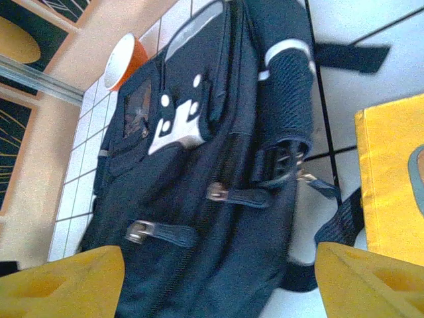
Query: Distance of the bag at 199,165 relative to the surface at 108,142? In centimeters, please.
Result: 29.3 centimeters
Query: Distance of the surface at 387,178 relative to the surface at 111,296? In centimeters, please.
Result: 18.3 centimeters
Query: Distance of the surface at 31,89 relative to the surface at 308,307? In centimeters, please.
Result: 92.4 centimeters
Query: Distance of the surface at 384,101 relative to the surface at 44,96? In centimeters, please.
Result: 91.2 centimeters
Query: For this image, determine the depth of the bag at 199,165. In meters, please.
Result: 0.213 meters
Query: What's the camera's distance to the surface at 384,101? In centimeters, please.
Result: 20.8 centimeters
